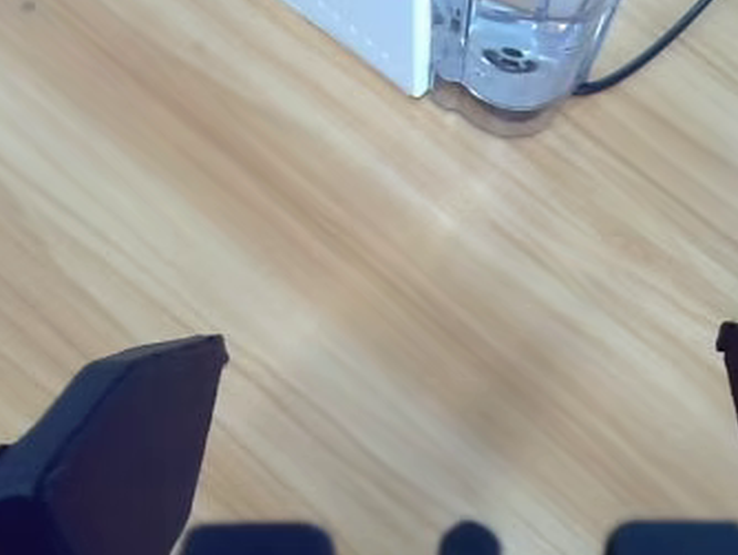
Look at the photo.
Tell me the distance between the camera and the surface at column 648, row 443.
(A) 57 cm
(B) 31 cm
(C) 17 cm
(D) 10 cm
Answer: B
In this picture, how far from the camera is the surface at column 215, row 330?
(A) 76 cm
(B) 35 cm
(C) 16 cm
(D) 7 cm
Answer: B
The surface at column 184, row 449 and the surface at column 299, row 421: which of them is farther from the lens?
(A) the surface at column 299, row 421
(B) the surface at column 184, row 449
Answer: A
Give me the range from the camera to the surface at column 23, row 304.
(A) 98 cm
(B) 160 cm
(C) 36 cm
(D) 60 cm
Answer: C
Depth estimate for the surface at column 387, row 169, please.
(A) 38 cm
(B) 65 cm
(C) 22 cm
Answer: A
